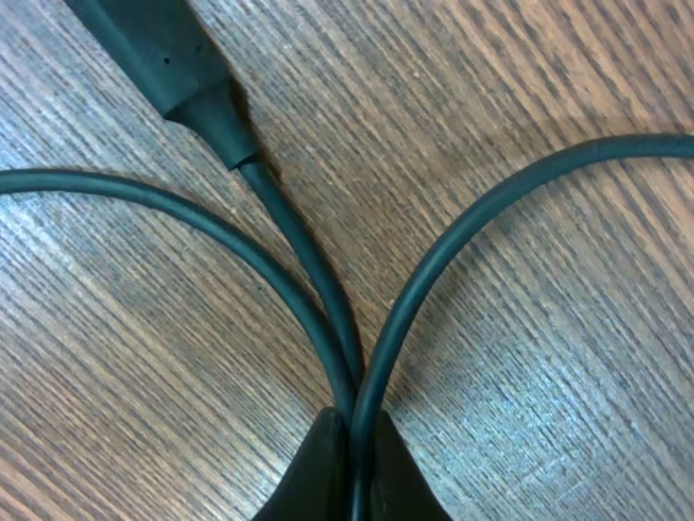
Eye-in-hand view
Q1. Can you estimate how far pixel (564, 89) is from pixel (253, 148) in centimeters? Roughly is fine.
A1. approximately 5 cm

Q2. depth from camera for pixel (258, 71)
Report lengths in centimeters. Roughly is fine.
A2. approximately 8 cm

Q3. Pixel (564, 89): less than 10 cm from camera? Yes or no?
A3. yes

